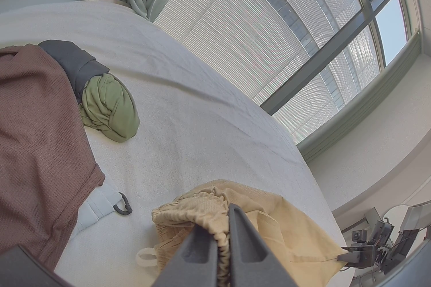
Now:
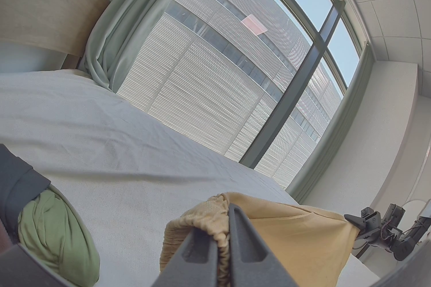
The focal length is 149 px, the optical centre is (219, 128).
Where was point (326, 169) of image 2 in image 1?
[341, 140]
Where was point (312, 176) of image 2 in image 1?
[325, 140]
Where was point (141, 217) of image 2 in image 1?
[172, 109]
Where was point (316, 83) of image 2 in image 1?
[356, 48]
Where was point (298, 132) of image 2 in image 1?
[323, 94]
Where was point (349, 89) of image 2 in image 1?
[387, 68]
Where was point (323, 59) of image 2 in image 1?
[367, 27]
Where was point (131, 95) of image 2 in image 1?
[166, 26]
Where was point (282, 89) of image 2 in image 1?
[320, 46]
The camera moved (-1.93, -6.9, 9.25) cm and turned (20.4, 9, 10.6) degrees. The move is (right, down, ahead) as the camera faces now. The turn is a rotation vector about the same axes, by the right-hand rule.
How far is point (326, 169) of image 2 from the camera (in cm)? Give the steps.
Match in image 1: (341, 140)
Lens distortion: too large to triangulate
Estimated depth ≈ 171.4 cm
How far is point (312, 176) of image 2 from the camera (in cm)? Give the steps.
Match in image 1: (325, 140)
Lens distortion: too large to triangulate
Estimated depth ≈ 164.3 cm
